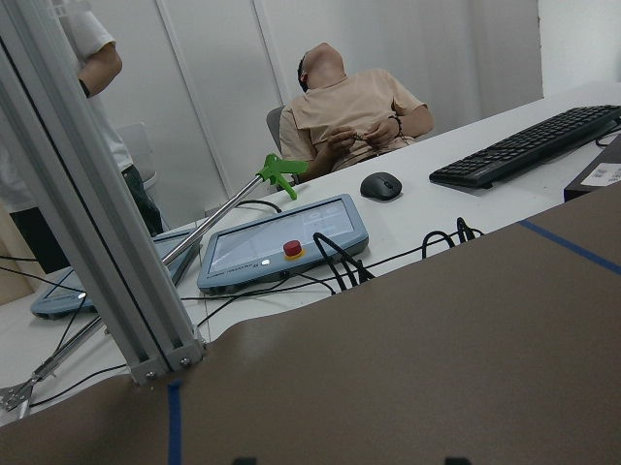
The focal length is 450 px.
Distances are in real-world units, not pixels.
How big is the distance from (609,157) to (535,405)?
0.530m

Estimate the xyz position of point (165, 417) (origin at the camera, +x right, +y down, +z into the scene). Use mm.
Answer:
(-123, 158, 379)

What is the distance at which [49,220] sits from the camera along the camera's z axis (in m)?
0.348

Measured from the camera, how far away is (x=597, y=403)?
0.934 ft

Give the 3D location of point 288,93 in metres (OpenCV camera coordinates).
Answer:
(-0.113, -0.702, 2.281)

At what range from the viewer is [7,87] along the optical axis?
0.314 m

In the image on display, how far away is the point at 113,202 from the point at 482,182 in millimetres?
676

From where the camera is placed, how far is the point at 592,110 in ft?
3.206

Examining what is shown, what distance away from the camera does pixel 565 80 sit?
1920 millimetres

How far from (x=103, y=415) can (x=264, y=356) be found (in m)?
0.152

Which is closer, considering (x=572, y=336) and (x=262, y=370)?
(x=572, y=336)

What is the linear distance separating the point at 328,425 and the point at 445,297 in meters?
0.168

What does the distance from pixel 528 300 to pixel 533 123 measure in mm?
855

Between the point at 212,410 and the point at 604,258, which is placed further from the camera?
the point at 604,258

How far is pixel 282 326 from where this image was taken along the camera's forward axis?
0.445 metres

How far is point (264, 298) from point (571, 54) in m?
1.872

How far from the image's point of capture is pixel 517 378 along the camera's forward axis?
1.046ft

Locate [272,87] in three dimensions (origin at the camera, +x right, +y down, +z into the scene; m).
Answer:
(-0.195, -0.723, 2.255)

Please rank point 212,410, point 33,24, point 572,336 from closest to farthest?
point 33,24
point 572,336
point 212,410

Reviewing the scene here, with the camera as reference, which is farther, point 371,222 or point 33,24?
point 371,222

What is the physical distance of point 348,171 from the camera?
1150 mm

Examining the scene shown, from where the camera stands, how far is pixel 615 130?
924 mm

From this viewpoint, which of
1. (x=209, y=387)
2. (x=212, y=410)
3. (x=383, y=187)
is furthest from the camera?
(x=383, y=187)
